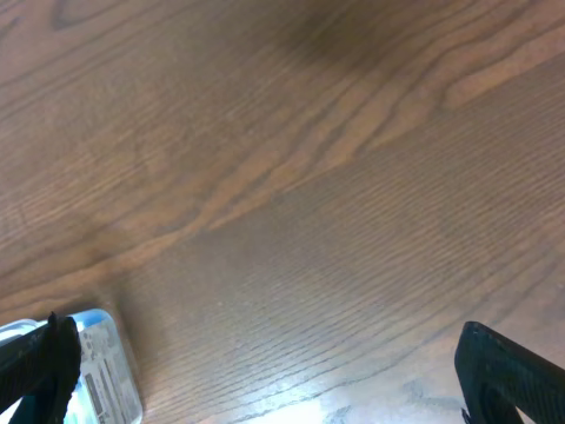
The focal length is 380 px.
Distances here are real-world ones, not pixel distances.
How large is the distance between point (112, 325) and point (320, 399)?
0.192 metres

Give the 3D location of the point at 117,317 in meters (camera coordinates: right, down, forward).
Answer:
(-0.153, 0.097, 0.346)

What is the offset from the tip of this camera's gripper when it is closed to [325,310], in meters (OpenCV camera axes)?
(0.039, 0.046, 0.221)

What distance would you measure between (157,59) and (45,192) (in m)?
0.169

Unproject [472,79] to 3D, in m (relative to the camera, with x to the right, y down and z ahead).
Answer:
(0.149, -0.104, 0.304)

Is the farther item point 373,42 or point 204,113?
point 204,113

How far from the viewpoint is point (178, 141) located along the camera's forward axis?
1.122 ft

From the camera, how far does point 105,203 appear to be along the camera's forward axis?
13.84 inches

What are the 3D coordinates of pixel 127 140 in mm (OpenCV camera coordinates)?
(-145, -66, 350)

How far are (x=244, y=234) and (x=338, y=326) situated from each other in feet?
0.358

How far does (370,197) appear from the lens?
0.314 meters

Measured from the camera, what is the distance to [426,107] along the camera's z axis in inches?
12.16

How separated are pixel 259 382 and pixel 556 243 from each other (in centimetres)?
25.7

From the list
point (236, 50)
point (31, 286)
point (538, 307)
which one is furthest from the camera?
point (31, 286)

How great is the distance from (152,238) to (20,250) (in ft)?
0.467

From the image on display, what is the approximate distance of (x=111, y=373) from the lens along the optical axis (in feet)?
1.017

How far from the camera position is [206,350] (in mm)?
331

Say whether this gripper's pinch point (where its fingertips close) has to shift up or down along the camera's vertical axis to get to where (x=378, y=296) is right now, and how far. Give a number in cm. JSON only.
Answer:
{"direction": "down", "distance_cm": 3.3}

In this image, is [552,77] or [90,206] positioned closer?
[552,77]

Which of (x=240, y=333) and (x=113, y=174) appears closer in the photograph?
(x=240, y=333)

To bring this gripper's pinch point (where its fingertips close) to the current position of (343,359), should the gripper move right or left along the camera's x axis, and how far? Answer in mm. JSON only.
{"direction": "right", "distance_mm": 53}

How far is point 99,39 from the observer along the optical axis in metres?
0.358

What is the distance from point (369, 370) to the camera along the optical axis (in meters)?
0.310

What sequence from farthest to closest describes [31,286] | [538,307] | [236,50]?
[31,286], [236,50], [538,307]

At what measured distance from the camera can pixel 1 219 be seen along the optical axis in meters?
0.369

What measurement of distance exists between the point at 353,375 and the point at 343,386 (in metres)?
0.013

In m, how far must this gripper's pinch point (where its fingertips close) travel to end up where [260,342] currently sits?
0.242
